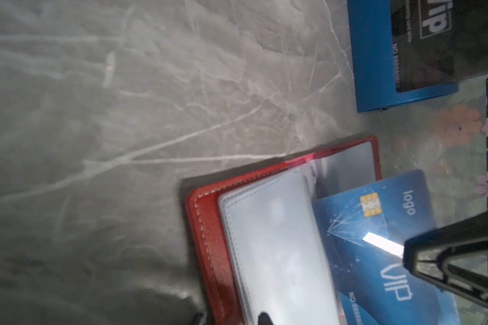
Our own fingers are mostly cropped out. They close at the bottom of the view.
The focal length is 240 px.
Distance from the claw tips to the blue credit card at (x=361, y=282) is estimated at 7.5 centimeters.
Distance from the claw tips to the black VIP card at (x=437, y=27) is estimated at 20.2 centimeters.
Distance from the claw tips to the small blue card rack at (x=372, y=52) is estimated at 17.8 centimeters.
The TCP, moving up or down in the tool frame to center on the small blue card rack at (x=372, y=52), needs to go 9.5 centimeters up.
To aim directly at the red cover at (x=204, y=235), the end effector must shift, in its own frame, up.
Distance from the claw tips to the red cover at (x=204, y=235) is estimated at 3.6 centimeters.
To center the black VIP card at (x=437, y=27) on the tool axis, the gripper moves 12.8 centimeters right and 10.8 centimeters up.
